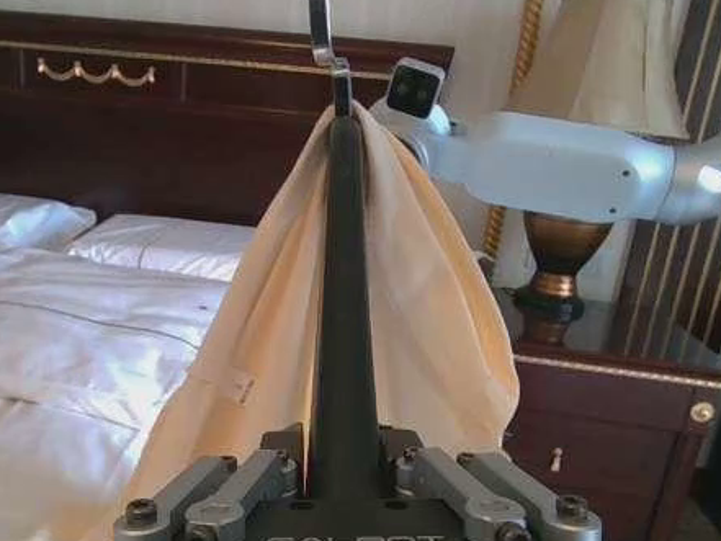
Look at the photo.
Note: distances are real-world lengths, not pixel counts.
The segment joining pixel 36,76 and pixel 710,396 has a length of 1.89 m.
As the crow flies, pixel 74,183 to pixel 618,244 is 1.58 m.
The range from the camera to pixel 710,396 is 1.39 m.
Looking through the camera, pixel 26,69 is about 1.78 m away.
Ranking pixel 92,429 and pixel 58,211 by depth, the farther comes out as pixel 58,211.
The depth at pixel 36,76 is 1.78 m.
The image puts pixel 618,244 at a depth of 1.86 m.
